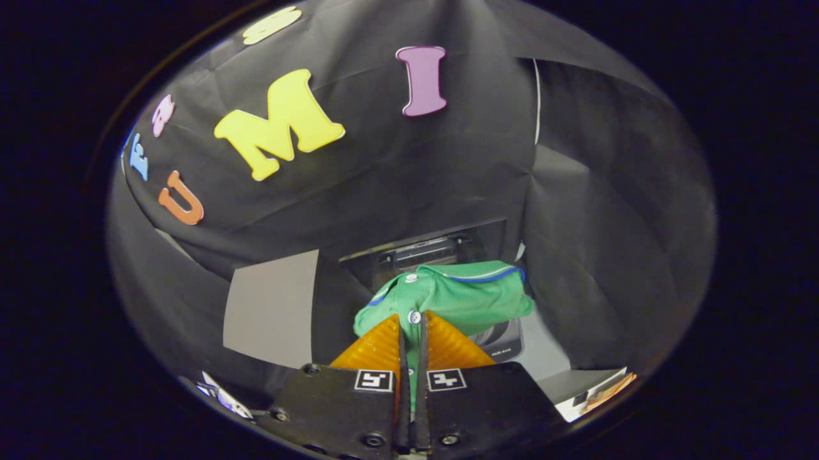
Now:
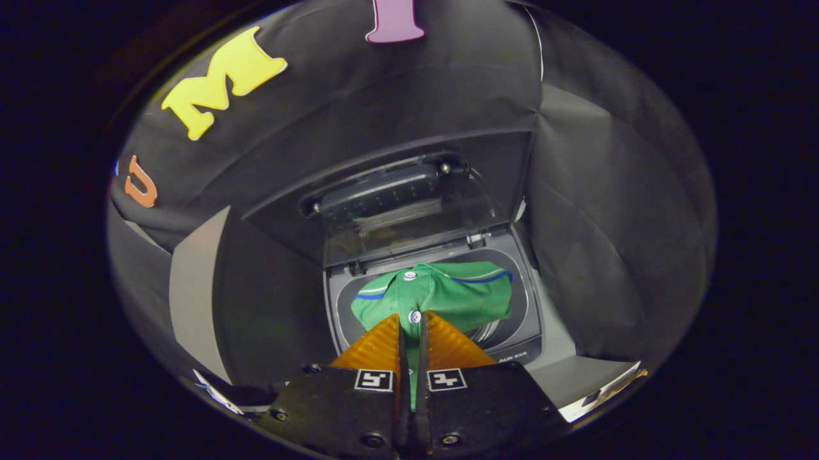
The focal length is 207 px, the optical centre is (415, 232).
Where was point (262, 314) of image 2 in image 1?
[341, 321]
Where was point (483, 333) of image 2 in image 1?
[481, 338]
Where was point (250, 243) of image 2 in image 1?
[335, 275]
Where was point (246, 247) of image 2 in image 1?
[332, 278]
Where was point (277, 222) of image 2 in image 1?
[360, 264]
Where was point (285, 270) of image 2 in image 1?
[354, 293]
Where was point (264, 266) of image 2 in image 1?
[342, 290]
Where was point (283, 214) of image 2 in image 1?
[367, 259]
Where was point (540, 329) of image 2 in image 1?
[522, 332]
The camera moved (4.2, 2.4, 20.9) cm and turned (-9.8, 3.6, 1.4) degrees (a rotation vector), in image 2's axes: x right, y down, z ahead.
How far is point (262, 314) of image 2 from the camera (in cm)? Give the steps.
Match in image 1: (341, 321)
Lens distortion: too large to triangulate
Estimated depth ≈ 22.1 cm
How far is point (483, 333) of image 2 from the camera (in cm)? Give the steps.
Match in image 1: (481, 338)
Lens distortion: too large to triangulate
Estimated depth ≈ 29.6 cm
